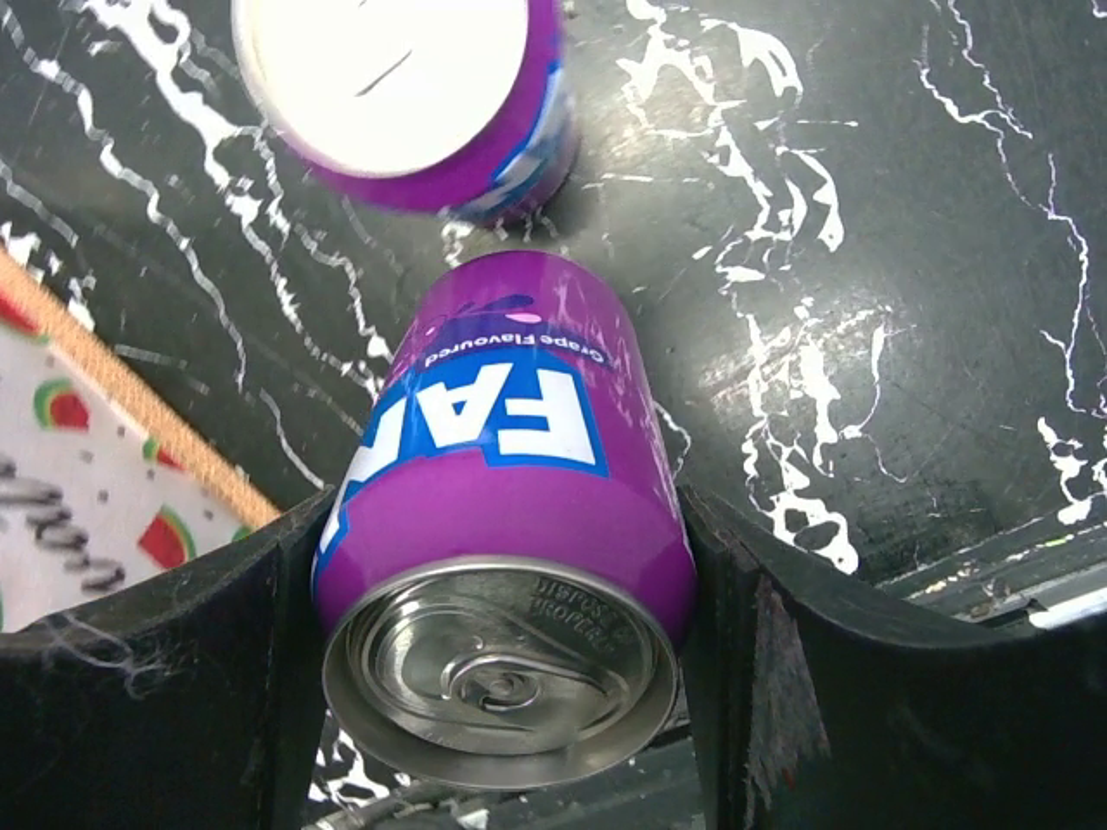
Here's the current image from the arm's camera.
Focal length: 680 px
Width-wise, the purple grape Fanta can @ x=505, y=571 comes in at 6.0cm.
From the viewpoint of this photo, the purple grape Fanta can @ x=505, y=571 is 9.4cm away.
